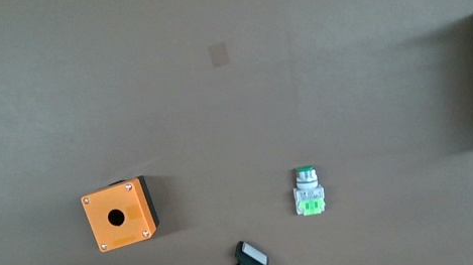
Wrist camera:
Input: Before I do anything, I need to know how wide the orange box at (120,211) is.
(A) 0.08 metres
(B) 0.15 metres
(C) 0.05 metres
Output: A
